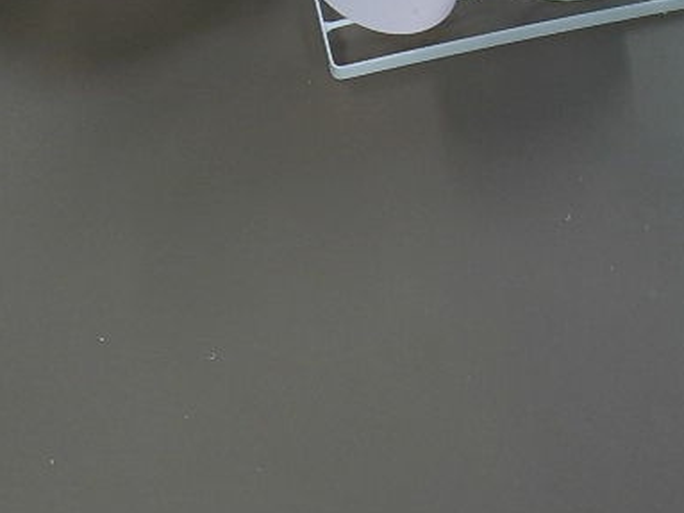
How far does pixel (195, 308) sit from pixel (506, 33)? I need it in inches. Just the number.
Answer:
9
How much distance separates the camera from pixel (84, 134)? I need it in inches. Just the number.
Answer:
18
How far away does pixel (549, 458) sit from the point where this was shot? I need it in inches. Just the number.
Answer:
16
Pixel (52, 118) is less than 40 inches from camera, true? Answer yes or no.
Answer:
yes
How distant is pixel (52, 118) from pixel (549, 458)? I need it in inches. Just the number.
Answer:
12
